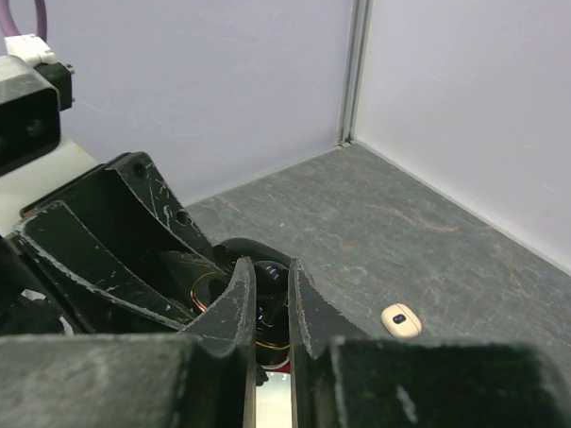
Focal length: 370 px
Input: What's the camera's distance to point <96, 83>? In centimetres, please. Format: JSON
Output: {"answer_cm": 58.9}
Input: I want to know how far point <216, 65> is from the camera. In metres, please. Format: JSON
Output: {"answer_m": 0.690}
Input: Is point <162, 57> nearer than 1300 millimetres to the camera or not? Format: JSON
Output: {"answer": true}
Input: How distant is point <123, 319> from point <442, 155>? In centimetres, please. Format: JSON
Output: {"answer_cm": 73.9}
